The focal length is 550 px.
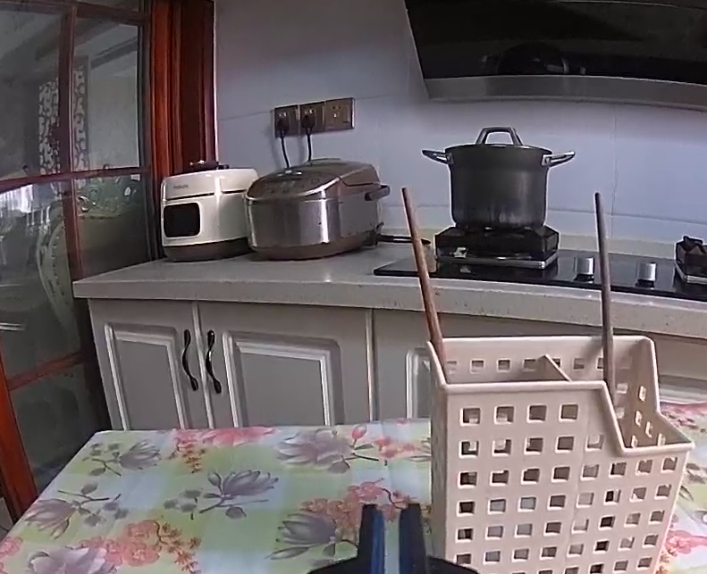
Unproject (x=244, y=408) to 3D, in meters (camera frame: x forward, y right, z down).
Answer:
(1.075, -0.221, 0.239)

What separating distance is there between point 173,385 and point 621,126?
1183 millimetres

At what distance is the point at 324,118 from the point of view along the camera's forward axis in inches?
59.64

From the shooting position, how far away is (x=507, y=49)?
112.3 cm

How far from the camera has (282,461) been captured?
1.601 ft

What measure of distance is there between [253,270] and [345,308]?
0.877ft

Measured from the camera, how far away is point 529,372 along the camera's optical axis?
0.331 m

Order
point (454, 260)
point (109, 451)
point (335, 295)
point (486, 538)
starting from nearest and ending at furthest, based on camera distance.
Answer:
1. point (486, 538)
2. point (109, 451)
3. point (335, 295)
4. point (454, 260)

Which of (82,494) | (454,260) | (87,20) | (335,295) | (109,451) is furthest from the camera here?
(87,20)

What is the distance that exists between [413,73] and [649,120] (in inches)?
23.71

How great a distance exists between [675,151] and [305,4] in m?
1.077

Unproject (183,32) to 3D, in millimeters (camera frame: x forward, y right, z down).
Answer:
(1613, -553, -849)

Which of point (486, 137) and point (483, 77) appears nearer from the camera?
point (486, 137)

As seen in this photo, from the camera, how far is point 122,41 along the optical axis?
1.482 meters

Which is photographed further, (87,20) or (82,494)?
(87,20)

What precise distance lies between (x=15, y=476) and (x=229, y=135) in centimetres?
116.4

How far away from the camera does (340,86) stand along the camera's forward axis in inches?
58.05

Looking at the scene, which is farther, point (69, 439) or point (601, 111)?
point (69, 439)

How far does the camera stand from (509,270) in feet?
3.080

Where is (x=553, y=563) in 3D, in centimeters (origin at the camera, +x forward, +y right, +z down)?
(27.5, 11.6, 15.7)

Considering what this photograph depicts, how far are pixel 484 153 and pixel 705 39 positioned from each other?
0.569 meters

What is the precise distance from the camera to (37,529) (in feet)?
1.233

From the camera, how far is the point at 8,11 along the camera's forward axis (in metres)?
1.107
